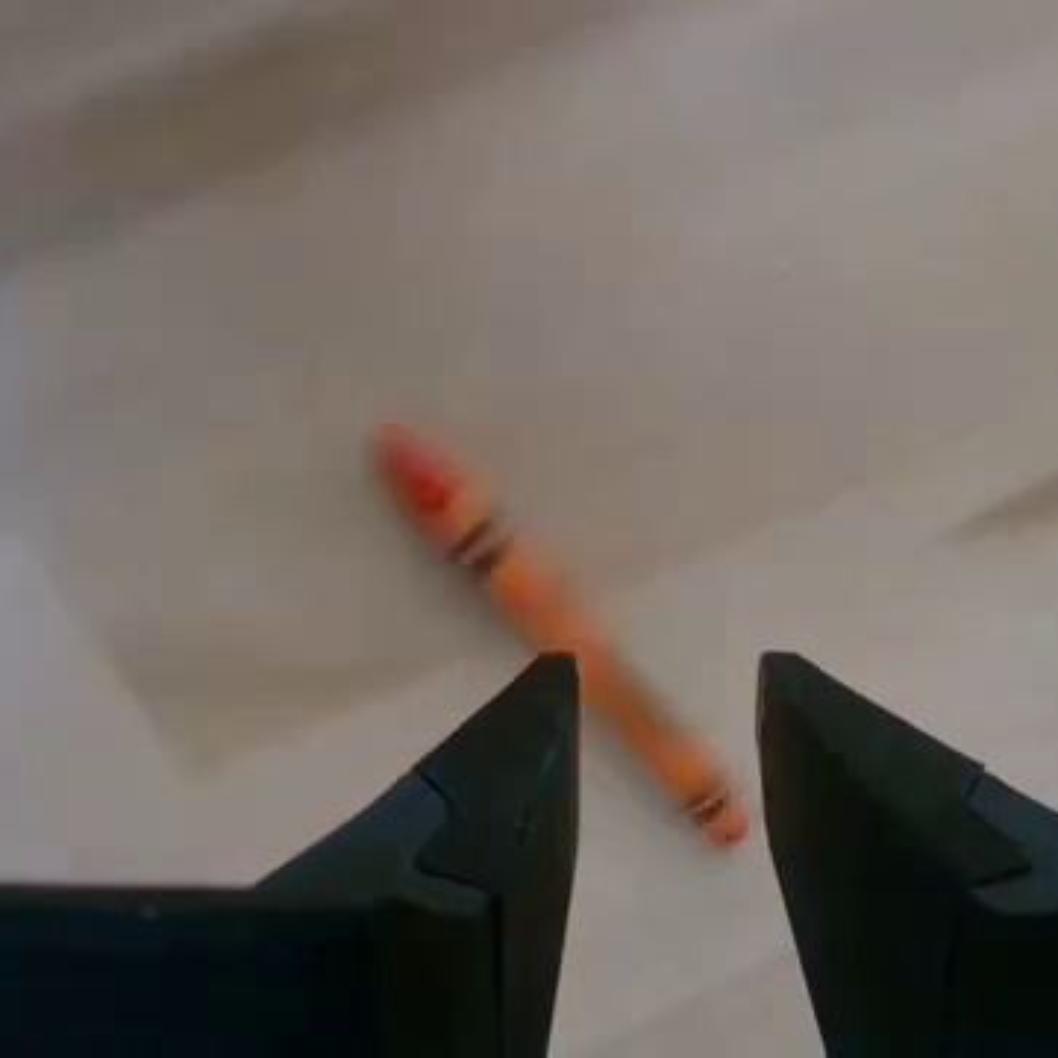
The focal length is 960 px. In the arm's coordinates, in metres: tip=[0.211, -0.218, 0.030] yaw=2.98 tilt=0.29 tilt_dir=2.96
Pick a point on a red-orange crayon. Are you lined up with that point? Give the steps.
Red-orange crayon: pixel (439, 495)
Going straight down, the gripper lands at: (580, 572)
Offset right in the image: about -0.021 m
Offset up in the image: about 0.015 m
Image right, in the arm's axes = (cos(yaw), sin(yaw)) = (cos(2.98), sin(2.98)) = (-0.987, 0.161)
Image up, in the arm's axes = (-sin(yaw), cos(yaw)) = (-0.161, -0.987)
Move = offset right * image right + offset up * image up = -0.021 * (-0.987, 0.161) + 0.015 * (-0.161, -0.987) = (0.018, -0.018) m
New position = tip + move = (0.211, -0.218) + (0.018, -0.018) = (0.229, -0.236) m
Length of the move = sqrt(0.018^2 + (-0.018)^2) = 0.025 m
Lined up (within 0.02 m)? 0.025 >= 0.02, so no
